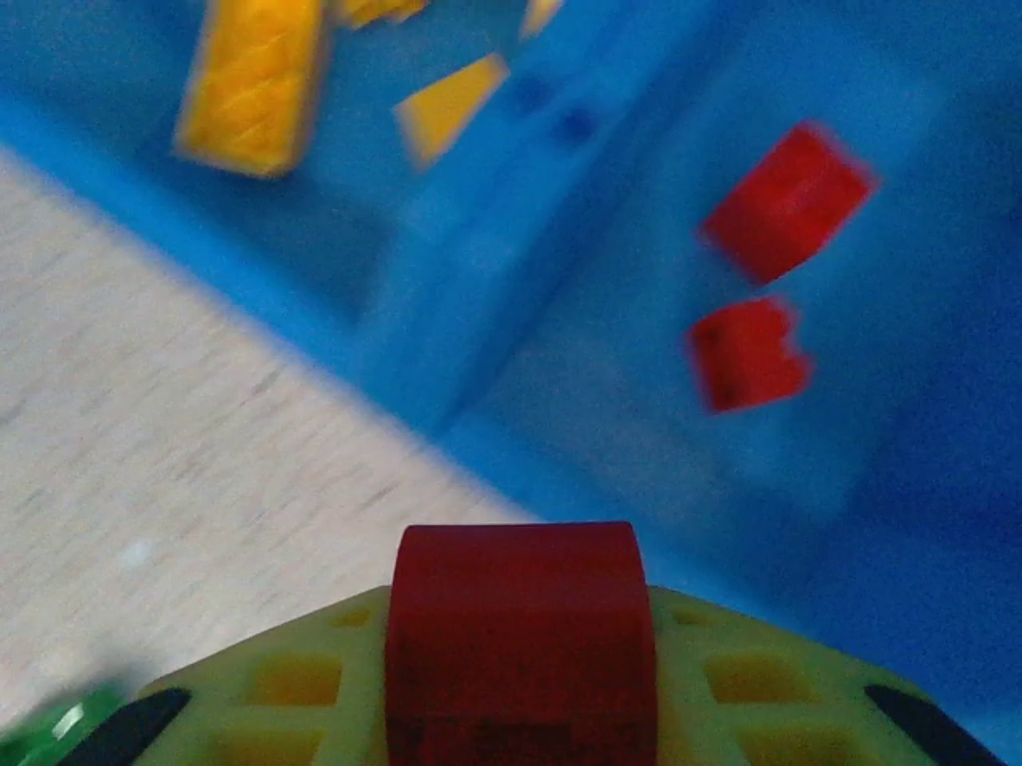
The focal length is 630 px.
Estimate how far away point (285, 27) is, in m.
0.202
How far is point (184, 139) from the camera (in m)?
0.197
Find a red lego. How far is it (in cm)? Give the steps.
Position in the image: (522, 655)
Endpoints: (385, 644), (653, 644)
Size in the image = 653 − 385 = 268 px
Real size ≈ 3.0 cm
Distance = focal length × real size / size in the image = 630 × 3.0 / 268 = 7.1 cm
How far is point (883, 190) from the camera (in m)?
0.231
